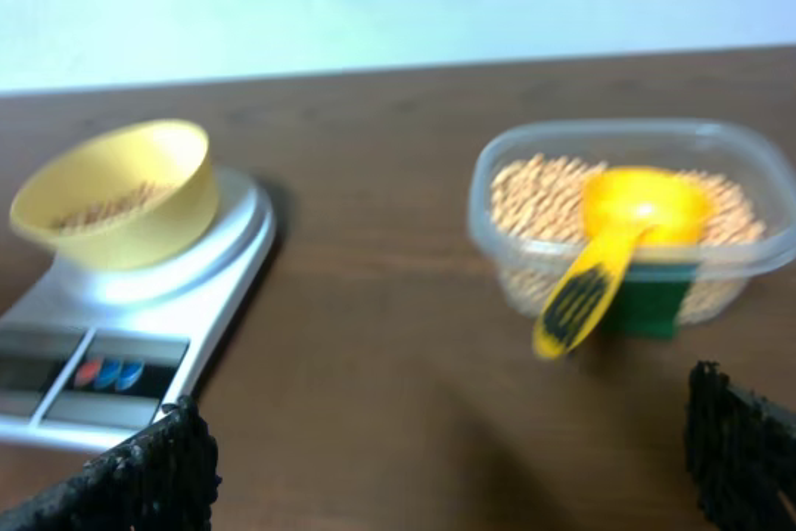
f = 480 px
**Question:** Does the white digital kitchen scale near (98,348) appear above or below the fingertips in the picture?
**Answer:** above

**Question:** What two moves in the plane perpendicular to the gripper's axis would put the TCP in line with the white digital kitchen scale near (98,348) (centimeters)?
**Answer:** 19.9cm to the left and 9.2cm down

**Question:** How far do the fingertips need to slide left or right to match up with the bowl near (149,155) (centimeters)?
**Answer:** 20.9cm to the left

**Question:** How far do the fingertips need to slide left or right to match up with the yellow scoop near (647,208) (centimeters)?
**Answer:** 11.3cm to the right

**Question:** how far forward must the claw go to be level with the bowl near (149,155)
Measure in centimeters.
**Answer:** 27.6cm

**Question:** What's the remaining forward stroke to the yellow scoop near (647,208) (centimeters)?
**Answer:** 16.9cm

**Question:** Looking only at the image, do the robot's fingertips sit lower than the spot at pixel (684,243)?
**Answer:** yes

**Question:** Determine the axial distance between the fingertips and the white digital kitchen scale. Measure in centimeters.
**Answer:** 16.1cm

